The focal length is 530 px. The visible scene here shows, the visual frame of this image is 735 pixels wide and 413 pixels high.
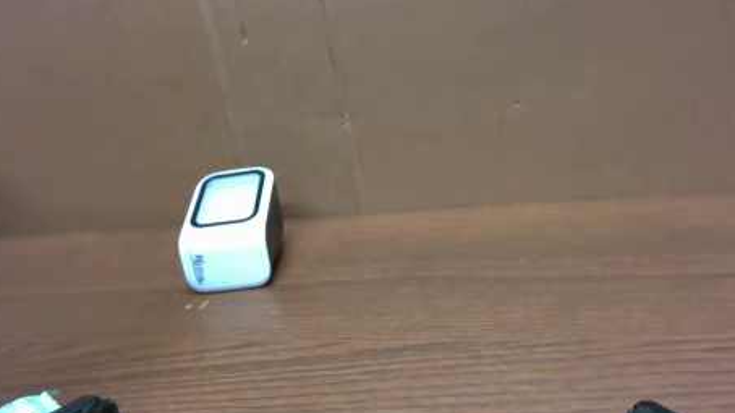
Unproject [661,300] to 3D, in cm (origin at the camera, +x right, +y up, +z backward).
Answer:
(23.1, -7.4, -40.5)

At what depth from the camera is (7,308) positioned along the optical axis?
0.572 m

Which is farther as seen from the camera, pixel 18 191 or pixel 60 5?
pixel 18 191

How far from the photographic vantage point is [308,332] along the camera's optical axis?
440 mm

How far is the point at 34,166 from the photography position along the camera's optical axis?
750 millimetres

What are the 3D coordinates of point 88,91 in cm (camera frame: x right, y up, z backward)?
(-35.8, 14.7, -68.1)

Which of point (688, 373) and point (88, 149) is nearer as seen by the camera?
point (688, 373)

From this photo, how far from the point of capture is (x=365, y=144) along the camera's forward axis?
24.70 inches

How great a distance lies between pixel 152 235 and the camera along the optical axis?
2.308ft

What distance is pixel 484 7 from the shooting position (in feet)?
1.772

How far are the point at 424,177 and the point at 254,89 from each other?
226mm

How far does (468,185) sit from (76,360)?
43.9 centimetres

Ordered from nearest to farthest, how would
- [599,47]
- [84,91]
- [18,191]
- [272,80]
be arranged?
1. [599,47]
2. [272,80]
3. [84,91]
4. [18,191]

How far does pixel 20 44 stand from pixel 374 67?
45.9cm

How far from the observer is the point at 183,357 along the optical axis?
1.429 ft

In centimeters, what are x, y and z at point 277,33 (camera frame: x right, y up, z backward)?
(-10.0, 19.3, -59.7)

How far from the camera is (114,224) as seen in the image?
0.759m

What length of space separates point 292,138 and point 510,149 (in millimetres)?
258

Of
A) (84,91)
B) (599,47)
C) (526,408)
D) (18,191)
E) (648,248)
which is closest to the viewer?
(526,408)

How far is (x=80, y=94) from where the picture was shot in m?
0.684

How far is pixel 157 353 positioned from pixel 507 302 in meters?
0.302

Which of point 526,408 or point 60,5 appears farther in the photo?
point 60,5

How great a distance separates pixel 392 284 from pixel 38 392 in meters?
0.312
